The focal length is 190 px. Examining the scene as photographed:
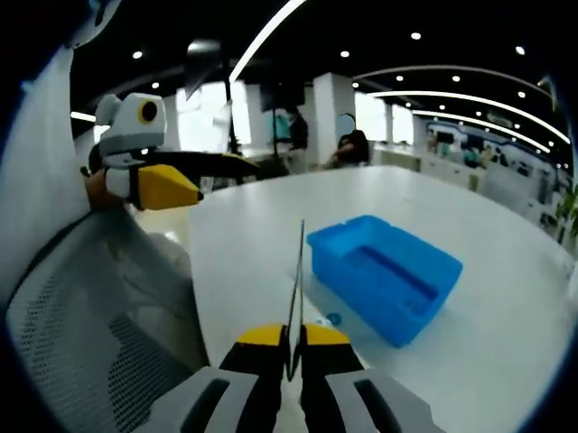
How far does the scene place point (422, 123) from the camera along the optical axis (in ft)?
15.24

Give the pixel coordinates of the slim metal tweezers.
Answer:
[298,280]

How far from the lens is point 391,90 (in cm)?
344.3

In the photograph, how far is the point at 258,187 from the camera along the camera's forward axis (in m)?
0.67

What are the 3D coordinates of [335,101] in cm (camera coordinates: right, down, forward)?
(85.9, -253.6, 306.9)

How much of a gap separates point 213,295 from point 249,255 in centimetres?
9.4

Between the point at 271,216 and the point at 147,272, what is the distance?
0.29m

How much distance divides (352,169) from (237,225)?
750 mm

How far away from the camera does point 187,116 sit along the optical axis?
3.04 m

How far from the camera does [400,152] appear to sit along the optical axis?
252.8 cm

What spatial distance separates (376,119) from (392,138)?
903mm

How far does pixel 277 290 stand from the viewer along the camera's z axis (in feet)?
0.75

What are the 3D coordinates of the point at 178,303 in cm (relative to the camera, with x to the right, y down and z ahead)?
(-14.2, 9.2, 19.8)

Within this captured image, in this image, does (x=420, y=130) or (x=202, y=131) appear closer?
(x=202, y=131)

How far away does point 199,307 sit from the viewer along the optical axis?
0.663 ft

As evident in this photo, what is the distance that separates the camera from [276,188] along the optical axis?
648 millimetres

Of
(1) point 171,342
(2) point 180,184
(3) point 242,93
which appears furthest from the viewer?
(3) point 242,93

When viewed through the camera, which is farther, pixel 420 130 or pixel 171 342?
pixel 420 130
